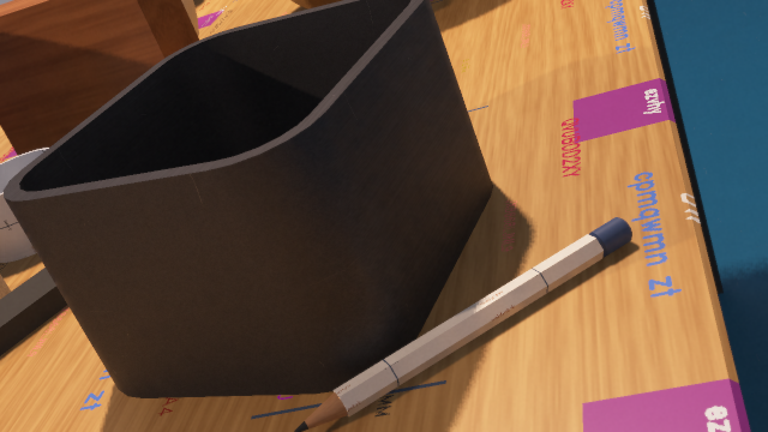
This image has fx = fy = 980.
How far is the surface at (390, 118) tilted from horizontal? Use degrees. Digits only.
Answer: 90
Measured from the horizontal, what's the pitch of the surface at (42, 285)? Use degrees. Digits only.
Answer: 0
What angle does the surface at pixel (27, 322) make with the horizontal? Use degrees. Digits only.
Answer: 90
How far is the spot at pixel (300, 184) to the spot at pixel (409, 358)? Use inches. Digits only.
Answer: 2.3
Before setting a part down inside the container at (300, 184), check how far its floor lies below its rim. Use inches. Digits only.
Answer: 2.8
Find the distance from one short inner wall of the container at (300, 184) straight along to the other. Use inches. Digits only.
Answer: 4.8
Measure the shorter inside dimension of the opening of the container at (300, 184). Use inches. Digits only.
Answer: 4.2
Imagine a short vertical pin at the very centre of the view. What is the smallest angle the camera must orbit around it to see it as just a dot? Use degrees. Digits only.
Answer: 65
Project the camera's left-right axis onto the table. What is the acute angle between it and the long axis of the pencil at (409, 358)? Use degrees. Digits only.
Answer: 27
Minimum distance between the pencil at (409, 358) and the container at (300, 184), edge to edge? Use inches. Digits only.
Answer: 0.2
